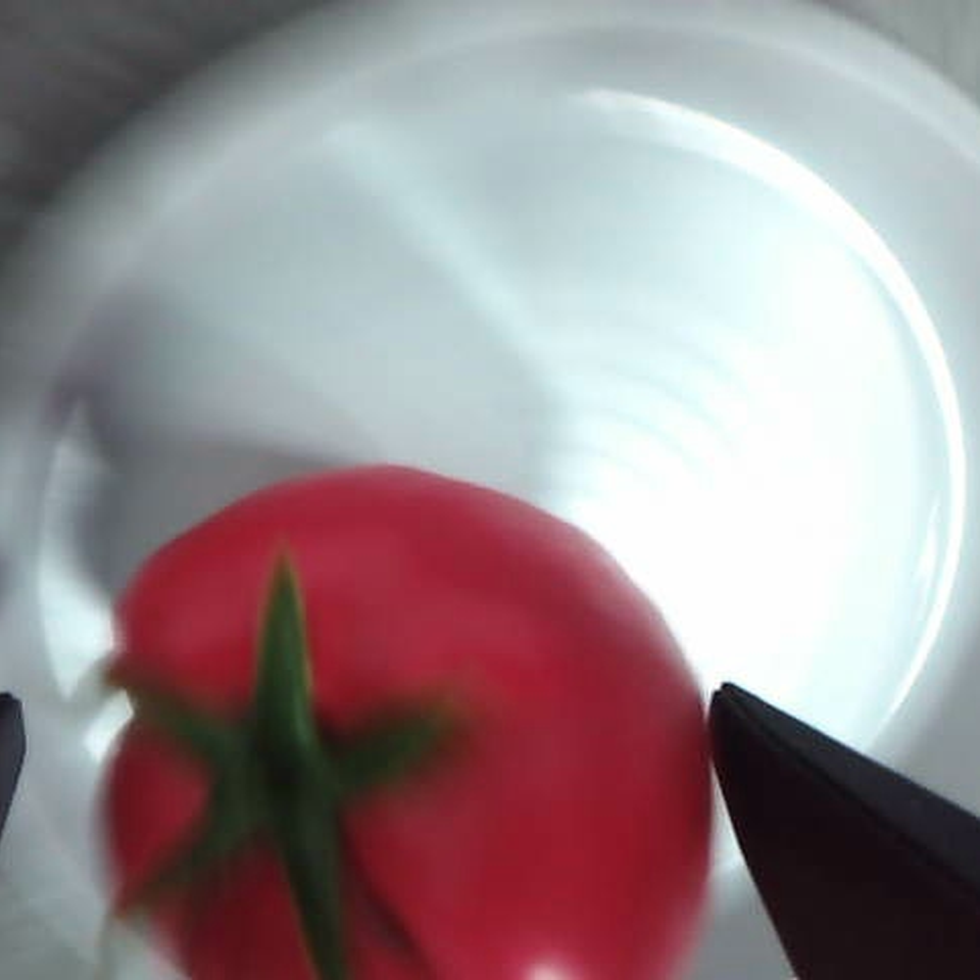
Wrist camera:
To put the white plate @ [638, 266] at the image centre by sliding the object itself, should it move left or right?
left

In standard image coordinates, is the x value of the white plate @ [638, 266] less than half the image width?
no

